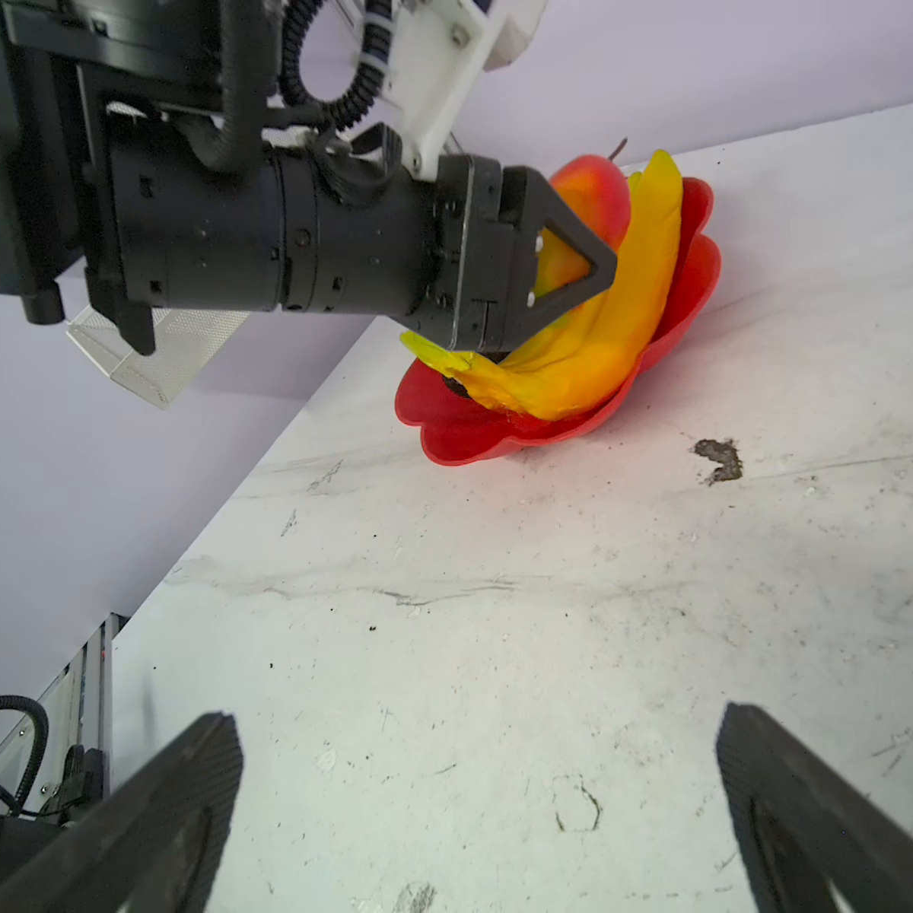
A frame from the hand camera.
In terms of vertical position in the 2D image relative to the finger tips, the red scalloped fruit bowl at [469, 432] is further up.
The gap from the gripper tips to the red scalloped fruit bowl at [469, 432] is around 0.272 m.
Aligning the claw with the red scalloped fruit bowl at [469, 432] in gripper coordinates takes 0.001 m right and 0.070 m down.
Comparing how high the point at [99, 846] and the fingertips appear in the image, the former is lower.
